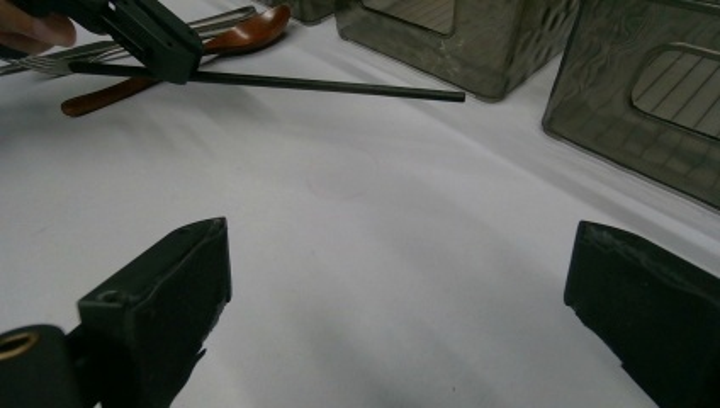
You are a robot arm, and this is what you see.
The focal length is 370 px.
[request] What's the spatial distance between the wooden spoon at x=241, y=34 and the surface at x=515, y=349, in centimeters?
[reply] 28.4 cm.
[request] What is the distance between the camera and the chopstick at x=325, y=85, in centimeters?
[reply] 21.1 cm.
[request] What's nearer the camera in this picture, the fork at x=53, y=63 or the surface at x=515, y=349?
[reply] The surface at x=515, y=349.
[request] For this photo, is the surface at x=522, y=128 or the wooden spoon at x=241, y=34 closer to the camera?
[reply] The surface at x=522, y=128.
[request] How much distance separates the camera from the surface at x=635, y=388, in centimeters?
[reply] 12.2 cm.
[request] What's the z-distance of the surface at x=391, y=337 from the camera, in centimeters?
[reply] 14.2 cm.
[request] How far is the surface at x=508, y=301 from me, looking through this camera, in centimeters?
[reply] 14.5 cm.
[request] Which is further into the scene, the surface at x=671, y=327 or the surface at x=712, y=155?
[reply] The surface at x=712, y=155.
